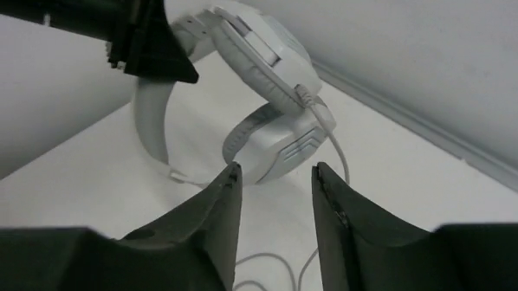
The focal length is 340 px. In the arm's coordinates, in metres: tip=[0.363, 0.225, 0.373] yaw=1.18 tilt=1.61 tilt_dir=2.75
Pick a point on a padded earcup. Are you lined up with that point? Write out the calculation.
Padded earcup: pixel (251, 74)
Going straight down, the gripper lands: below the image
Gap right in the image ~ -0.026 m
Gap up in the image ~ 0.130 m
Image right, in the arm's axes = (cos(yaw), sin(yaw)) = (cos(1.18), sin(1.18)) = (0.381, 0.925)
Image up, in the arm's axes = (-sin(yaw), cos(yaw)) = (-0.925, 0.381)
Move = gap right * image right + gap up * image up = -0.026 * (0.381, 0.925) + 0.130 * (-0.925, 0.381) = (-0.130, 0.025) m
Goal = tip + move = (0.363, 0.225) + (-0.130, 0.025) = (0.233, 0.250) m
Distance to move = sqrt((-0.130)**2 + 0.025**2) = 0.132 m
Lined up (within 0.02 m)? 0.132 >= 0.02, so no
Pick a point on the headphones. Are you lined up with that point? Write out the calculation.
Headphones: pixel (278, 136)
Going straight down, the gripper lands: below the image
Gap right in the image ~ -0.010 m
Gap up in the image ~ 0.102 m
Image right, in the arm's axes = (cos(yaw), sin(yaw)) = (cos(1.18), sin(1.18)) = (0.381, 0.925)
Image up, in the arm's axes = (-sin(yaw), cos(yaw)) = (-0.925, 0.381)
Move = gap right * image right + gap up * image up = -0.010 * (0.381, 0.925) + 0.102 * (-0.925, 0.381) = (-0.098, 0.030) m
Goal = tip + move = (0.363, 0.225) + (-0.098, 0.030) = (0.265, 0.255) m
Distance to move = sqrt((-0.098)**2 + 0.030**2) = 0.102 m
Lined up (within 0.02 m)? 0.102 >= 0.02, so no
